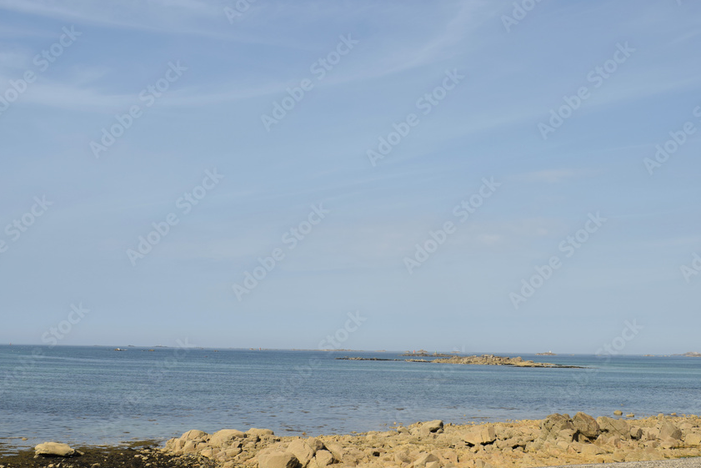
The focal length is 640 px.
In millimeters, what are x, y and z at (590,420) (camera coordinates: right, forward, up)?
(7198, 18940, -5609)

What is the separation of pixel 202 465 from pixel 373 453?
4.85m

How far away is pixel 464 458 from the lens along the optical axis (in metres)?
16.6

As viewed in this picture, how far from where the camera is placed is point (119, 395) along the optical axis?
44.6 m

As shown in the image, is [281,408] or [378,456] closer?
[378,456]

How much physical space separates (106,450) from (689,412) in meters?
36.2

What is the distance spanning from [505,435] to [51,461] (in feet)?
44.1

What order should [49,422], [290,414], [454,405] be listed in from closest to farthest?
[49,422] → [290,414] → [454,405]

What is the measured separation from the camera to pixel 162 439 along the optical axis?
2398 centimetres

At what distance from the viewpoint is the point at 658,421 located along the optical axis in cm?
2703

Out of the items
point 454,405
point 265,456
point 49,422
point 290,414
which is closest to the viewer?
point 265,456

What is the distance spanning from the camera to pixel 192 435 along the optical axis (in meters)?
21.4

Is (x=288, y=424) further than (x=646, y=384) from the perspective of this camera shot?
No

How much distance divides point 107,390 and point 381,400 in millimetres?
21719

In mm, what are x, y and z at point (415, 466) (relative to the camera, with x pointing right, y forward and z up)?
(1615, 15708, -5785)

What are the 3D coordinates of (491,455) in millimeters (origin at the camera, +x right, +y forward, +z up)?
(3762, 16876, -5909)

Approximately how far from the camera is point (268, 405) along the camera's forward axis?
127 feet

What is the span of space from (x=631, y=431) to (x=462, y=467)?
6.90m

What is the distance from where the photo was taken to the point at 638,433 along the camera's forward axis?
63.5 ft

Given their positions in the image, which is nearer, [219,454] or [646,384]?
[219,454]

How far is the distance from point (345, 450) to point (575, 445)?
21.0 ft

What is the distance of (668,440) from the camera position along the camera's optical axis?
62.6 ft

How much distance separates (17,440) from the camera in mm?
23172
